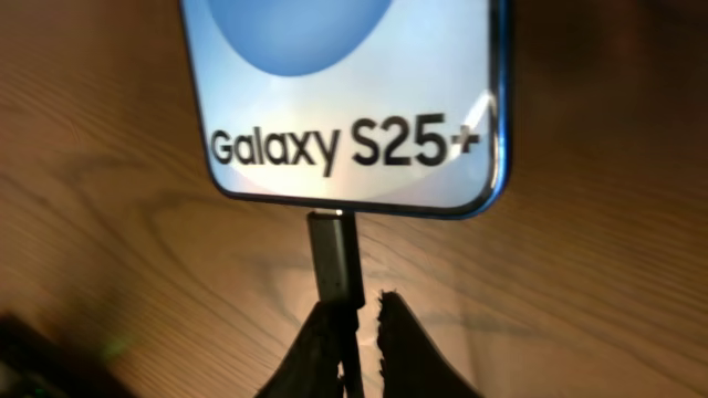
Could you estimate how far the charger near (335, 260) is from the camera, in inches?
3.2

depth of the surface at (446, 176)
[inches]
2.5

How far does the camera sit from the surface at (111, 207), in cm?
29.5

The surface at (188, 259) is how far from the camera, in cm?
27.3

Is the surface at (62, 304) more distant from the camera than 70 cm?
No

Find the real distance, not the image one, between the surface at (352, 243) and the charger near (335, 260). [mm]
5

